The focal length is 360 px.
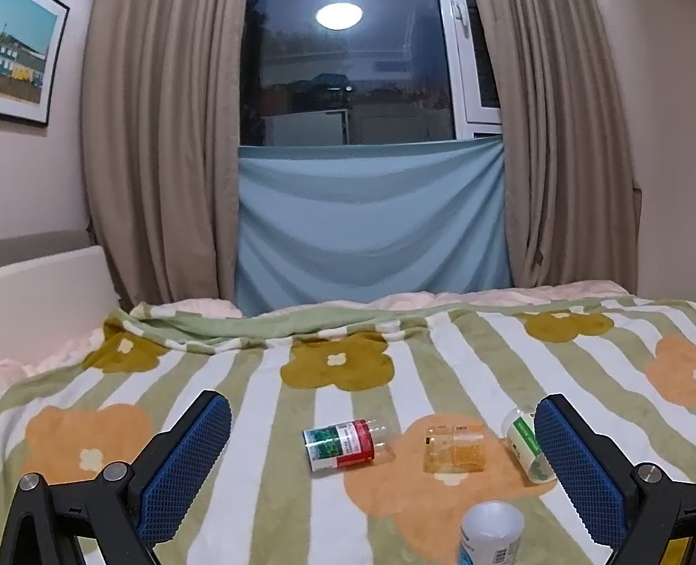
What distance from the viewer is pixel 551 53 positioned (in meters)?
1.042

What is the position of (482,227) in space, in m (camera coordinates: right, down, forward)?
(0.528, -0.221, 1.361)

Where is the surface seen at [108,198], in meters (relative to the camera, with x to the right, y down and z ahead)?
(-0.848, -0.296, 1.051)

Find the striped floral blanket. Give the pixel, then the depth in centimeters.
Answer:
(279, 519), 36.0 centimeters

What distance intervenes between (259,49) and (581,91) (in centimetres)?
131.9

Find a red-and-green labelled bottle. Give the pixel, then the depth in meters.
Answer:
[343,444], 0.442 meters

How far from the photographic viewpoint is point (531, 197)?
1170 millimetres

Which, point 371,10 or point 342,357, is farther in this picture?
point 371,10

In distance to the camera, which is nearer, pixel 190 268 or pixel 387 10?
pixel 190 268

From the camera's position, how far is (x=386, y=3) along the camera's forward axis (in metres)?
1.217

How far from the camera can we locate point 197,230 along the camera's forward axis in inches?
42.93

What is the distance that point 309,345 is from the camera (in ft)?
2.840

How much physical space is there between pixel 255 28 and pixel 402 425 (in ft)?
5.041

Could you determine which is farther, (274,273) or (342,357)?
(274,273)

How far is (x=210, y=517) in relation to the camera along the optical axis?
14.06 inches

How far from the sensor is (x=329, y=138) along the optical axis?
4.377 feet

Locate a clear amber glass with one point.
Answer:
(455, 449)

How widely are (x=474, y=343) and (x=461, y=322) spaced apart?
0.102 m

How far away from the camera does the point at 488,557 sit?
23.6cm

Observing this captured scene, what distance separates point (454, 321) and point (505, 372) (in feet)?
0.830
